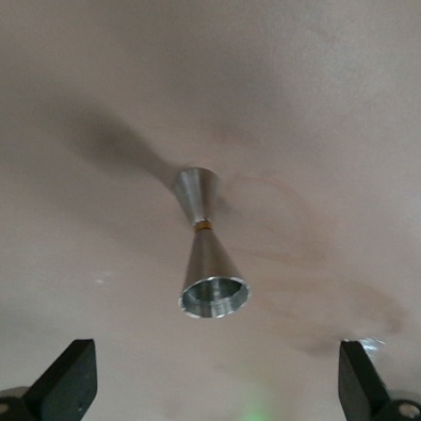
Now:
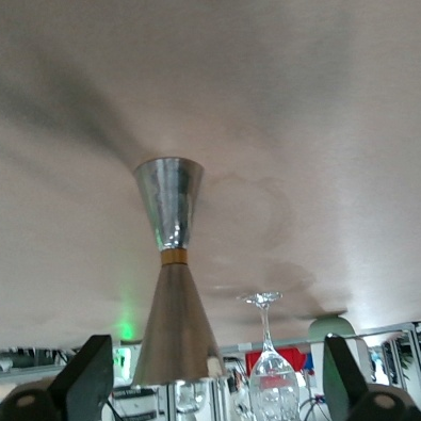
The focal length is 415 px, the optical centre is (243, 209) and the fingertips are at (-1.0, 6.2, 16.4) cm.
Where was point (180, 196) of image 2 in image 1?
[202, 190]
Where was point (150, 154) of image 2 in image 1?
[176, 169]
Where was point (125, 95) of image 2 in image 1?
[141, 123]
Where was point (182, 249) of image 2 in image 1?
[207, 221]
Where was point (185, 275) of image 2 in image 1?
[211, 236]
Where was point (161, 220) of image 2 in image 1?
[191, 207]
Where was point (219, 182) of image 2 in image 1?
[232, 186]
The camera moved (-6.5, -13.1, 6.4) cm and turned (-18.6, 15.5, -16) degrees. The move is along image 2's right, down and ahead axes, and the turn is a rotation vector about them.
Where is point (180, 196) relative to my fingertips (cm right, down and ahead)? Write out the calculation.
Same point in image 1: (202, 190)
Lens distortion: small
Corrected for the turn = (202, 190) rotated by (18.6, -15.5, 16) degrees = (104, 13)
Disparity in y = 13 − 196 = -183 px
Pixels from centre = 13 − 209 = -196 px
Depth = (focal length × move down − pixels from centre × move ahead) ÷ disparity = (415 × (-13.1) − (-196) × 6.4) ÷ (-183) = (-5436.5 − (-1254.4)) ÷ (-183) = -4182.1 ÷ (-183) = 22.9 cm
Right of the camera = (x − centre x) × depth ÷ focal length = (180 − 243) × 22.9 ÷ 415 = -3.5 cm
Down from the camera = (y − centre y) × depth ÷ focal length = (196 − 209) × 22.9 ÷ 415 = -0.7 cm
From the fingertips = (right, down, depth) − fingertips = (-3.5, -0.7, 22.9) − (-1.0, 6.2, 16.4) = (-2.5, -6.9, 6.5) cm
Would closing now pinch that exact spot? no
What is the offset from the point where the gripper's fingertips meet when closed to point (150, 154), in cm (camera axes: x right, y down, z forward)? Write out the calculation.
Same point in image 1: (176, 169)
Lens distortion: small
Corrected for the turn = (176, 169) rotated by (18.6, -15.5, 16) degrees = (77, -25)
Disparity in y = -25 − 154 = -179 px
Pixels from centre = -25 − 209 = -234 px
Depth = (focal length × move down − pixels from centre × move ahead) ÷ disparity = (415 × (-13.1) − (-234) × 6.4) ÷ (-179) = (-5436.5 − (-1497.6)) ÷ (-179) = -3938.9 ÷ (-179) = 22.0 cm
Right of the camera = (x − centre x) × depth ÷ focal length = (150 − 243) × 22.0 ÷ 415 = -4.9 cm
Down from the camera = (y − centre y) × depth ÷ focal length = (154 − 209) × 22.0 ÷ 415 = -2.9 cm
From the fingertips = (right, down, depth) − fingertips = (-4.9, -2.9, 22.0) − (-1.0, 6.2, 16.4) = (-3.9, -9.1, 5.6) cm
Would closing now pinch that exact spot? no
